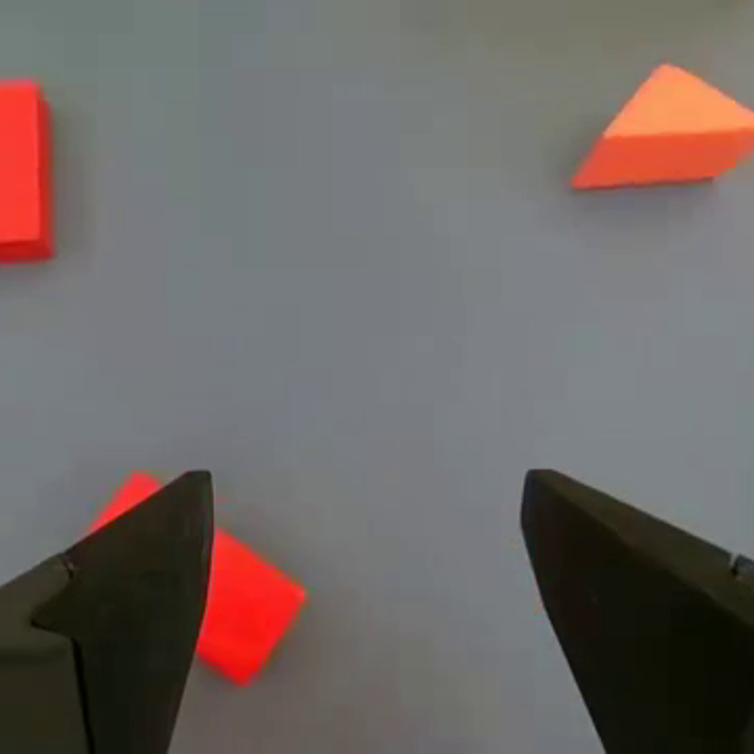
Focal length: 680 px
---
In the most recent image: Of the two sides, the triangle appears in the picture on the right.
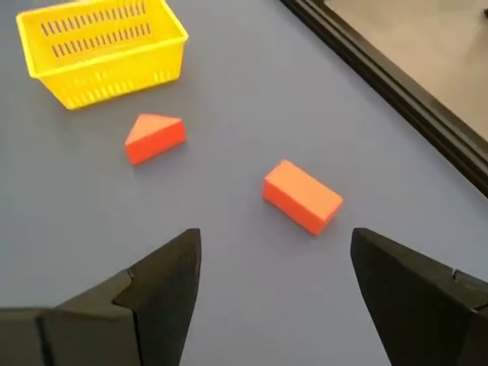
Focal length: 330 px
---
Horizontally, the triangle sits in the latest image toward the left.
